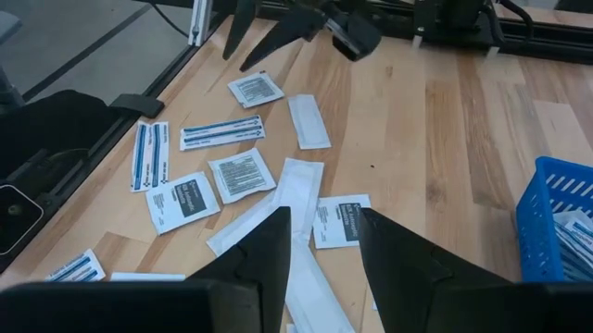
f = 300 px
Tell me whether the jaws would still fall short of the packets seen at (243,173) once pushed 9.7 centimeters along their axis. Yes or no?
yes
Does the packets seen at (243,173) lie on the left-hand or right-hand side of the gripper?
Hmm, left.
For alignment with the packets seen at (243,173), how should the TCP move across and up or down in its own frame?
Move 6.4 centimeters to the left and 5.2 centimeters down.
